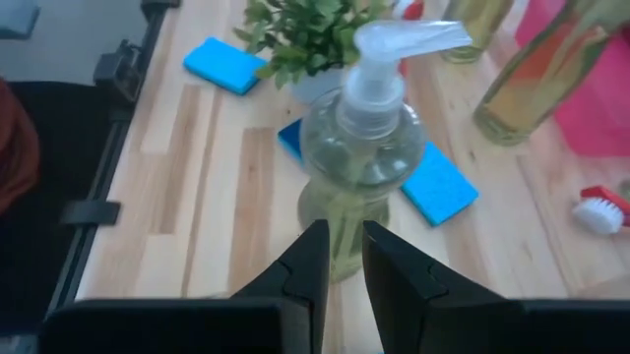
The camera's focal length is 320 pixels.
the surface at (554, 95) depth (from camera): 34.2 cm
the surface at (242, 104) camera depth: 44.3 cm
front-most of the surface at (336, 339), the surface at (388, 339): The surface at (388, 339)
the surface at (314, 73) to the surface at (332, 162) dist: 21.6 cm
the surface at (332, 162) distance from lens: 17.2 cm
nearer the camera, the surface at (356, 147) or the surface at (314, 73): The surface at (356, 147)
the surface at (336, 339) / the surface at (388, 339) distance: 25.7 cm
